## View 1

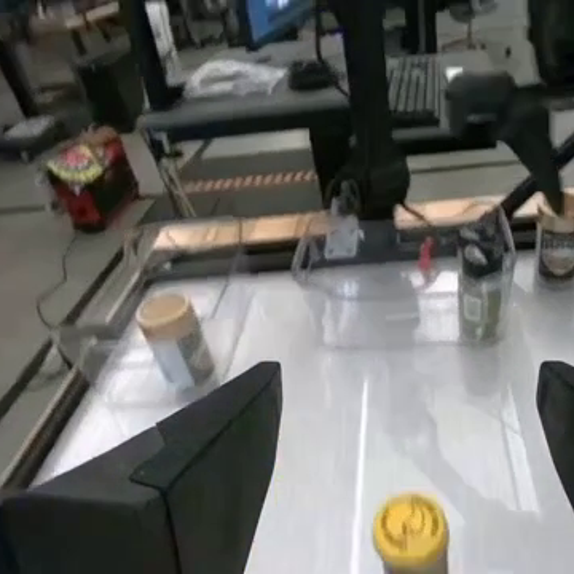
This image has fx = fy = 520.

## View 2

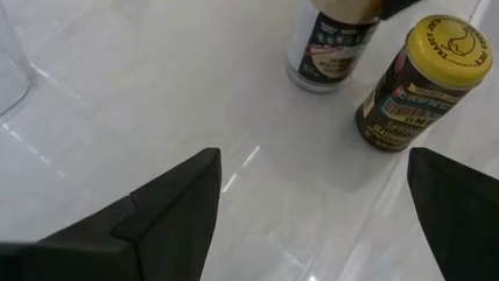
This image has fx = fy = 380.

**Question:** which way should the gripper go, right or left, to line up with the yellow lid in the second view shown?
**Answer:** right

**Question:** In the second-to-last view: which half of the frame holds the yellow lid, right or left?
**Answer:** right

